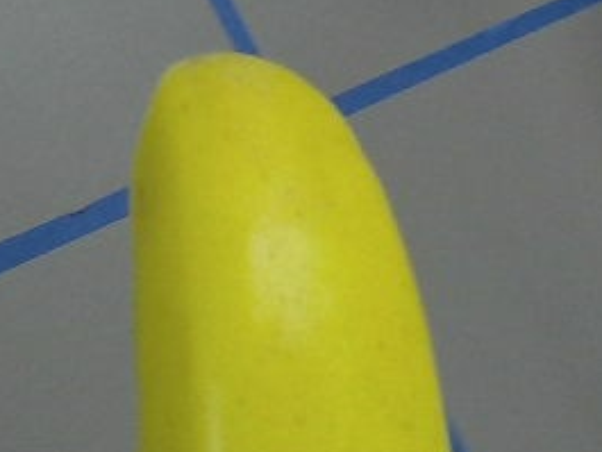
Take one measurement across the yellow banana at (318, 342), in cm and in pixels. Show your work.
Actual span ≈ 4.0 cm
Endpoints: (137, 342), (428, 342)
Span in pixels = 428 − 137 = 291 px
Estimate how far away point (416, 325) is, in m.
0.14
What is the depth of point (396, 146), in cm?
44.3
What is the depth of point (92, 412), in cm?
36.2
